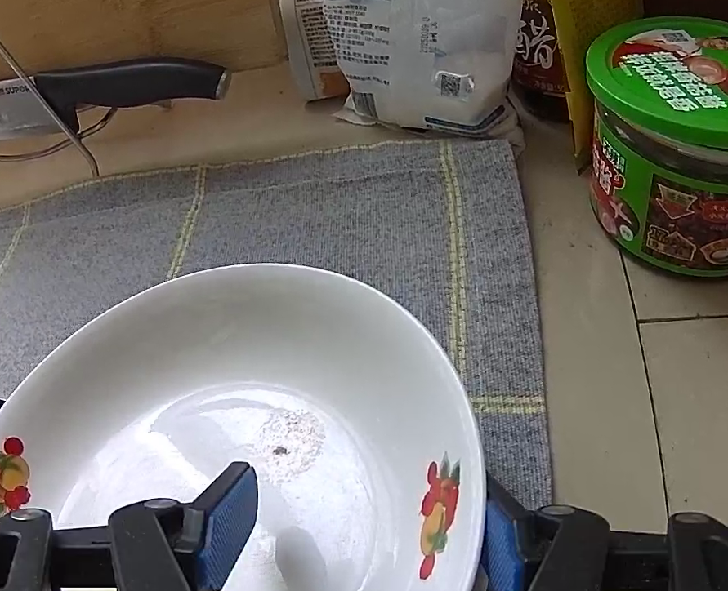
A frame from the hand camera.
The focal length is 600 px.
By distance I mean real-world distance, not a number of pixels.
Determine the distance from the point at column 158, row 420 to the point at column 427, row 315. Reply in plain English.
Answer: Roughly 11.7 cm.
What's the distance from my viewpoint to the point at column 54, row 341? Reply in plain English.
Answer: It's roughly 29.7 cm from the lens.
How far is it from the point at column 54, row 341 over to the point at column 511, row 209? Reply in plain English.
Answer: Best guess: 24.4 cm.
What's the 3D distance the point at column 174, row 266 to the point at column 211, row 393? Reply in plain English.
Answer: I get 13.6 cm.
